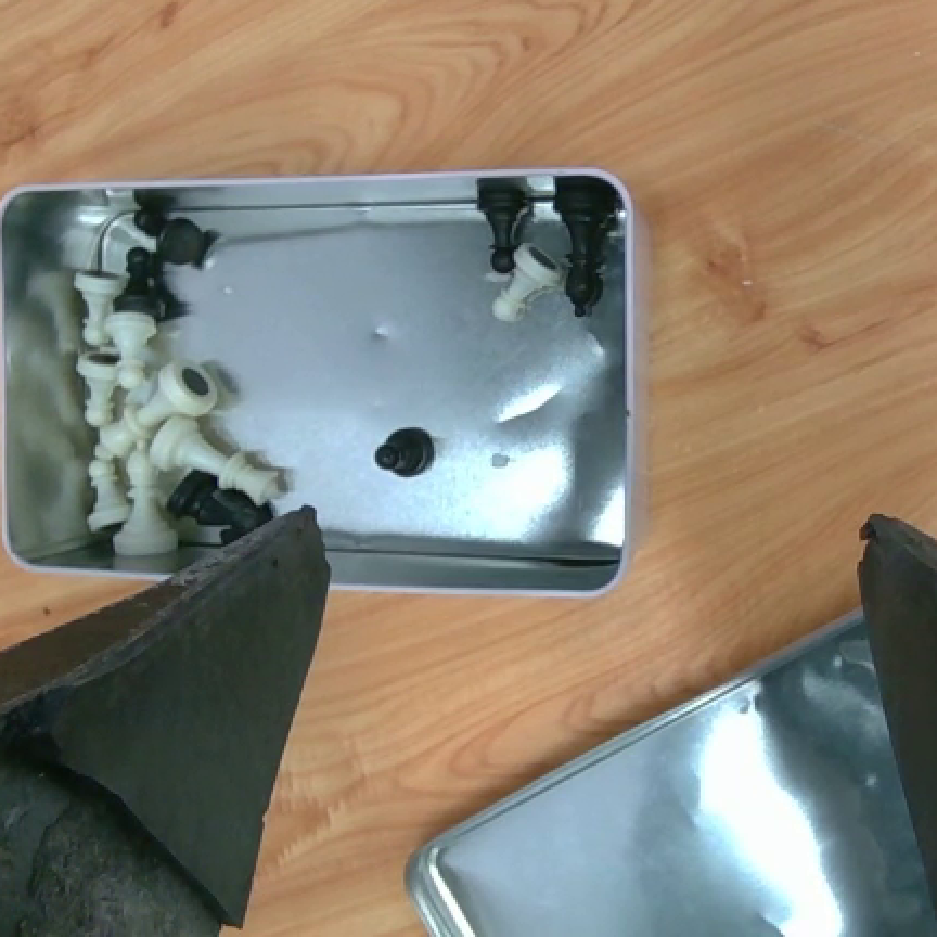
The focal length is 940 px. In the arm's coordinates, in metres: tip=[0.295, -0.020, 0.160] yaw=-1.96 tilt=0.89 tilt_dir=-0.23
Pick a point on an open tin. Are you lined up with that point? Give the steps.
Open tin: pixel (317, 311)
Going straight down, the gripper lands at: (680, 474)
Offset right in the picture ≈ -0.122 m
Offset up in the picture ≈ 0.052 m
Picture right, in the arm's axes = (cos(yaw), sin(yaw)) = (cos(-1.96), sin(-1.96)) = (-0.379, -0.925)
Picture up, in the arm's axes = (-sin(yaw), cos(yaw)) = (0.925, -0.379)
Move = offset right * picture right + offset up * picture up = -0.122 * (-0.379, -0.925) + 0.052 * (0.925, -0.379) = (0.094, 0.093) m
Target = tip + move = (0.295, -0.020) + (0.094, 0.093) = (0.389, 0.073) m
Distance to move = sqrt(0.094^2 + 0.093^2) = 0.132 m
Lined up (within 0.02 m)? 0.132 >= 0.02, so no
